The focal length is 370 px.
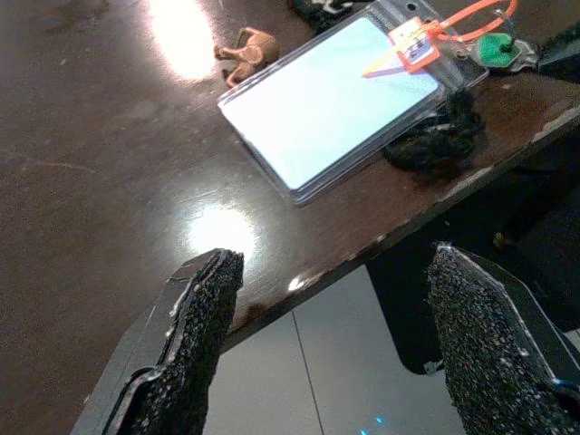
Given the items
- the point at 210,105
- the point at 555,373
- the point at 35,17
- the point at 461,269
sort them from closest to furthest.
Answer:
the point at 555,373 < the point at 461,269 < the point at 210,105 < the point at 35,17

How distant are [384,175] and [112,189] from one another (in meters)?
0.125

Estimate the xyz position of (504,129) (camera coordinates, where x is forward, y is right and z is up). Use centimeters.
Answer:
(16.0, 9.2, 3.8)

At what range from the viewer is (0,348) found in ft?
0.465

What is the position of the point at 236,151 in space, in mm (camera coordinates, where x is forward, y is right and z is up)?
(175, -27, 31)

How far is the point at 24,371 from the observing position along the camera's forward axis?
0.136m

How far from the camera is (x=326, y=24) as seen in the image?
0.665 feet

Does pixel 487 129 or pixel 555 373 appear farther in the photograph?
pixel 487 129

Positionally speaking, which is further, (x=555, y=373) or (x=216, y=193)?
(x=216, y=193)

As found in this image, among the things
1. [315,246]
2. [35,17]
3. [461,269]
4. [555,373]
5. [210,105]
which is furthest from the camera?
[35,17]

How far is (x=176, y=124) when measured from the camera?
7.37 inches

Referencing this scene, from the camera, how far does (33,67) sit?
22.3 centimetres

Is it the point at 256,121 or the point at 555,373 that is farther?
the point at 256,121

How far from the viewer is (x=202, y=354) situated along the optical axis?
0.076m

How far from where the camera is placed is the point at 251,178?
0.167m

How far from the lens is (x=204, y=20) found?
223mm

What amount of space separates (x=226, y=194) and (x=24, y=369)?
0.101 metres

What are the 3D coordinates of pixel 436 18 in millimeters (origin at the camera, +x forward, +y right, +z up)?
(179, 70, 97)

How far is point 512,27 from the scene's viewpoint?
7.11 inches

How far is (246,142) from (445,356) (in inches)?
4.75

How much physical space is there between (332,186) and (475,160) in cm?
6.1

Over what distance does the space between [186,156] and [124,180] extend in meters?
0.031

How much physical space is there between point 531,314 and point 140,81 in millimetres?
210
